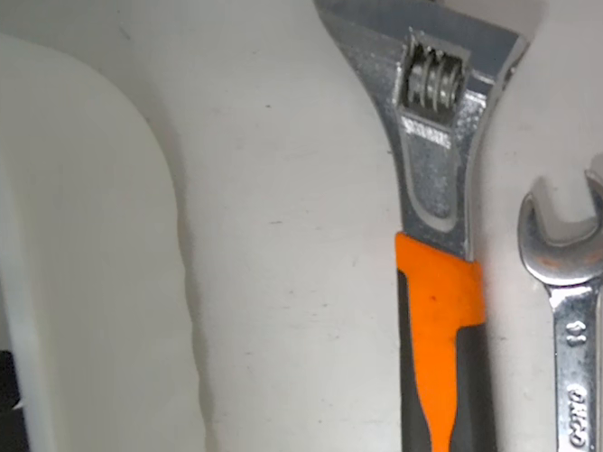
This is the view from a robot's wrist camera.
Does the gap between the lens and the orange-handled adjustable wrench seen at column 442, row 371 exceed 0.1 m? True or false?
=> true
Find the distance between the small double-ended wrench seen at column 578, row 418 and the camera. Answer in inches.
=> about 6.0 in
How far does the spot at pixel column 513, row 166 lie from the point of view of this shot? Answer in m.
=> about 0.158 m
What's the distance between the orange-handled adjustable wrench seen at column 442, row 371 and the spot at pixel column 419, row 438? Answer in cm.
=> about 2.0 cm
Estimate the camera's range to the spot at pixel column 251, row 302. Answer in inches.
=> about 7.8 in
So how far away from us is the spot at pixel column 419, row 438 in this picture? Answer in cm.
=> about 16.4 cm
